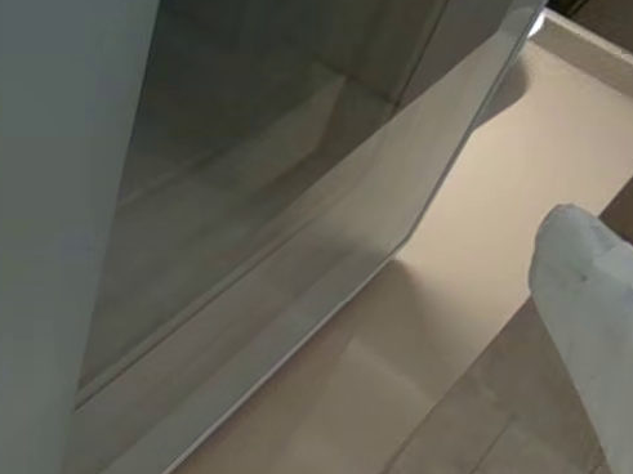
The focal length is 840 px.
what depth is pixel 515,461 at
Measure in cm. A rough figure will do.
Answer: Around 171 centimetres
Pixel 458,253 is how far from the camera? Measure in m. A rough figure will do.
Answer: Around 0.58 metres
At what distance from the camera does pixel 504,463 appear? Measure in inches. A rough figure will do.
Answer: Around 67 inches
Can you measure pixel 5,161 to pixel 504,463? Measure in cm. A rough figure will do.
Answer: Around 168 centimetres
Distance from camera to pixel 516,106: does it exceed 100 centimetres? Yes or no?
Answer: No
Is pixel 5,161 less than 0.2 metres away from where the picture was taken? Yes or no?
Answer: Yes
